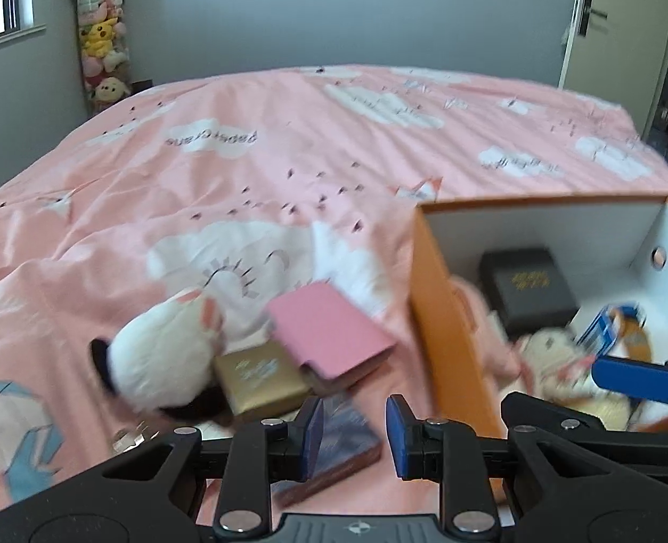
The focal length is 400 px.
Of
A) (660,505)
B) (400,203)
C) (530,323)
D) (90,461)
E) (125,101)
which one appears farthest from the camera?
(125,101)

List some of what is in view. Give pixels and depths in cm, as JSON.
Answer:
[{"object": "box", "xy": [431, 296], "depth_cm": 30.4}, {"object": "gold case", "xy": [258, 376], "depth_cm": 28.5}, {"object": "white plush", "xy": [160, 349], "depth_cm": 26.6}, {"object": "dark blue packet", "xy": [343, 445], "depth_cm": 25.8}, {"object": "pink cloud-print cover", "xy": [303, 142], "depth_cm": 63.9}, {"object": "door", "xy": [602, 24], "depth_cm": 151.0}]

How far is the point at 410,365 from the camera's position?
1.083 feet

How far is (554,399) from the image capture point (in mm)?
251

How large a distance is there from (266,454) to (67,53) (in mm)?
2286

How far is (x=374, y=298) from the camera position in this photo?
36.4 centimetres

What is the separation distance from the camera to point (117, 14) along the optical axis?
59.13 inches

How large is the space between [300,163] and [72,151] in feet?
1.74

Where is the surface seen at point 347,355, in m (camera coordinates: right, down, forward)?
(0.011, 0.066, 0.311)

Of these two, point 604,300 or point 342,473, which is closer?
point 342,473

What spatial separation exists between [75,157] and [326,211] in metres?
0.56

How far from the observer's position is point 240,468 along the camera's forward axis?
0.08 meters

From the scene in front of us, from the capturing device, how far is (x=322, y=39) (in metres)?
1.81

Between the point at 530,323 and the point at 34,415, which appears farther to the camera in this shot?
the point at 530,323

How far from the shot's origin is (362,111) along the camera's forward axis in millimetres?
727

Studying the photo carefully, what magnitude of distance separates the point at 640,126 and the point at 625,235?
8.165 ft

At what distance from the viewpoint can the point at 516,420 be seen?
0.496ft

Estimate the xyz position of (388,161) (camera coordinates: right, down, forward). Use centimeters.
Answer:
(8.1, -16.8, 58.9)
